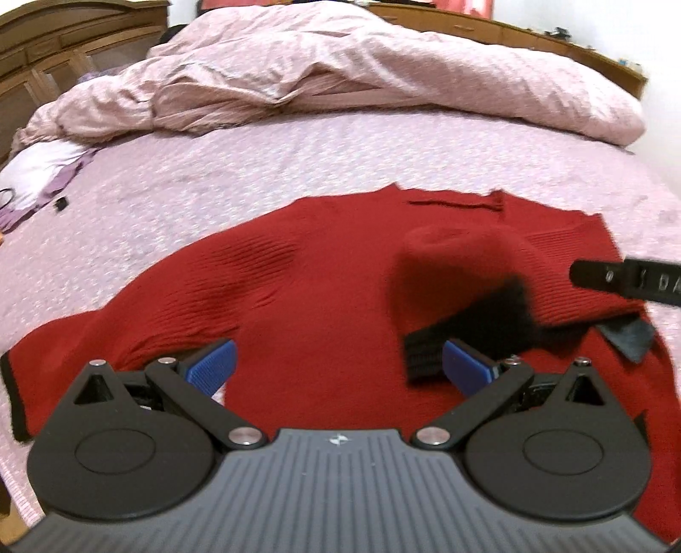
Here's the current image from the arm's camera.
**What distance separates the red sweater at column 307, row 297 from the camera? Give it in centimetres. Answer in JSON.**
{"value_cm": 26.8}

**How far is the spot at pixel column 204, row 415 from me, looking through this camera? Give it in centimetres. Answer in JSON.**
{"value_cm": 6.4}

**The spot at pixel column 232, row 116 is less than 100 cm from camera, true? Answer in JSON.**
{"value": true}

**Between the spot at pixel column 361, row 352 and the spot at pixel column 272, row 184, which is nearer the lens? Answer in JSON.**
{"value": "spot at pixel column 361, row 352"}

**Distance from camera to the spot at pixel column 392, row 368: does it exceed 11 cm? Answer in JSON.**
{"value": true}

